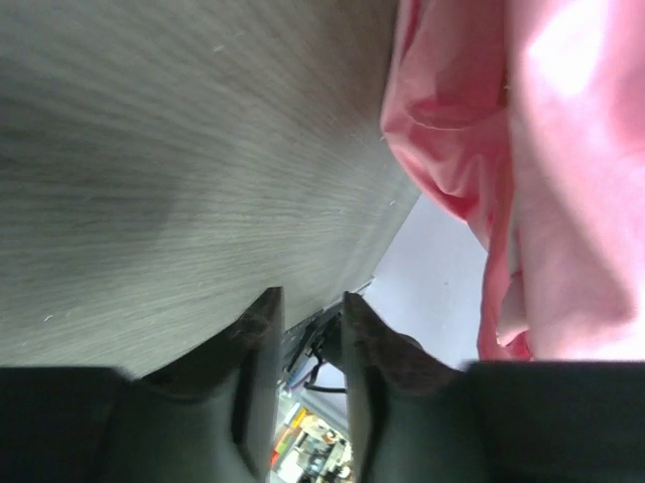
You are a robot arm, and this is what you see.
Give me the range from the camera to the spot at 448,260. 84.5 cm
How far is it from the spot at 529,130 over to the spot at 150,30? 12.3 cm
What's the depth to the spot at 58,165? 8.6 cm
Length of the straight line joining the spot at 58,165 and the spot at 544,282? 16.4 cm
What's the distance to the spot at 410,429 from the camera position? 4.9 cm
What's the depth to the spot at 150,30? 8.7 cm
